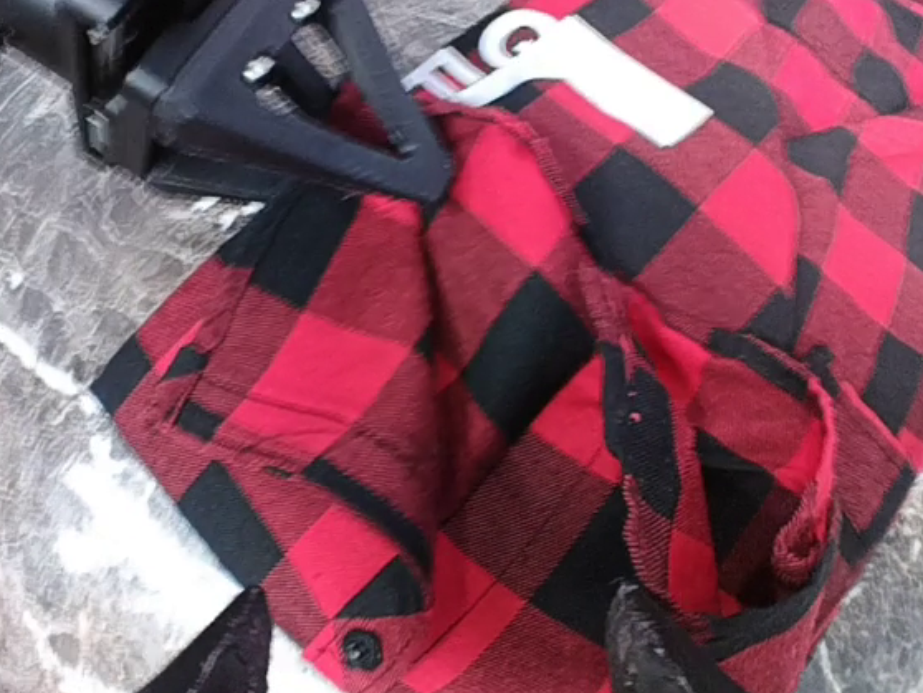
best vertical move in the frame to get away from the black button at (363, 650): up
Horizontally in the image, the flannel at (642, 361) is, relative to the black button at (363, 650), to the right.
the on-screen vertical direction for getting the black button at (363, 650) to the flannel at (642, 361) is up
